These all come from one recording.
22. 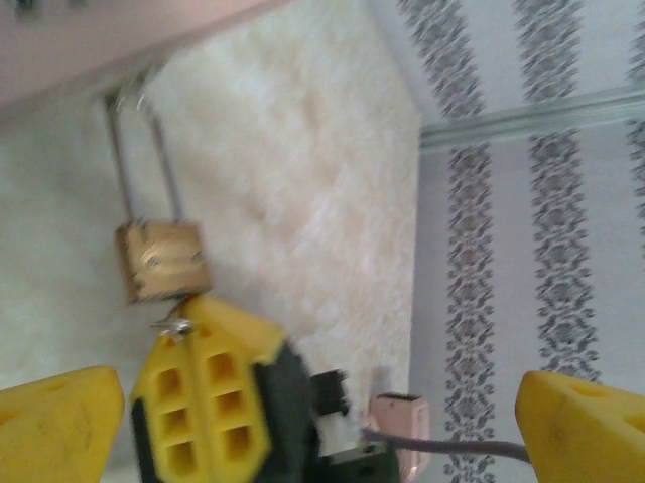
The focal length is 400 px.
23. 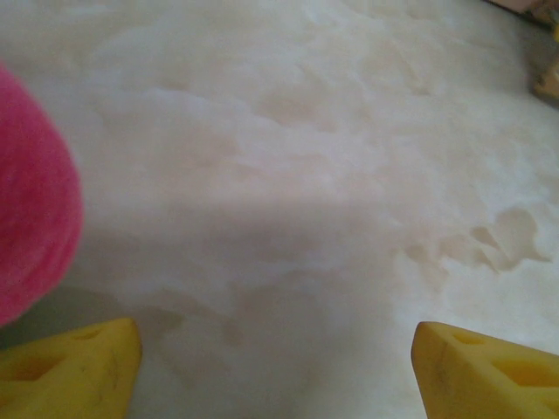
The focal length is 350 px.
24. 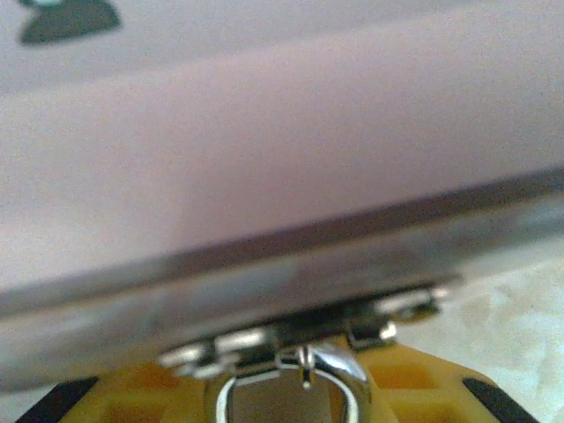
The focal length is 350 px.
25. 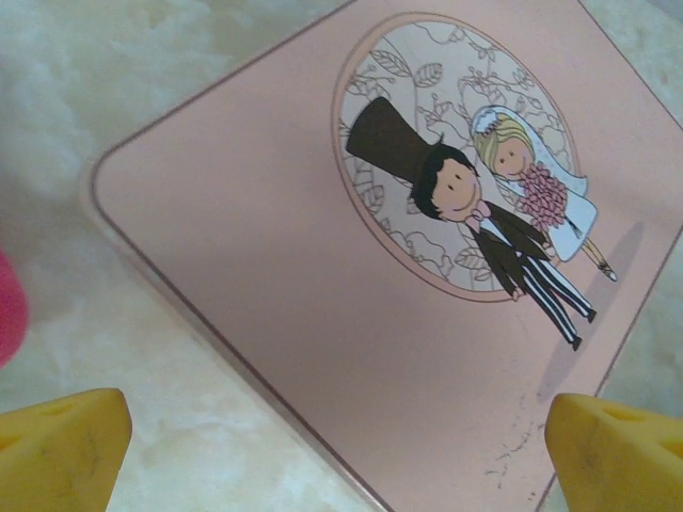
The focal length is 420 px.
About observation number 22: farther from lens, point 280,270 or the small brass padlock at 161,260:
Point 280,270
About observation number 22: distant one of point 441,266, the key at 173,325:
Point 441,266
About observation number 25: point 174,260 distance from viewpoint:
20 cm
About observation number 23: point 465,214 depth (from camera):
15 cm
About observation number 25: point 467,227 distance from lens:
16 cm
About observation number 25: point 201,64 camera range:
22 cm
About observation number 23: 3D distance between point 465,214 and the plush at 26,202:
16 cm
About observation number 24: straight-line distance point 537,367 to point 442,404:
6 cm
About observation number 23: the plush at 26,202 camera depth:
9 cm
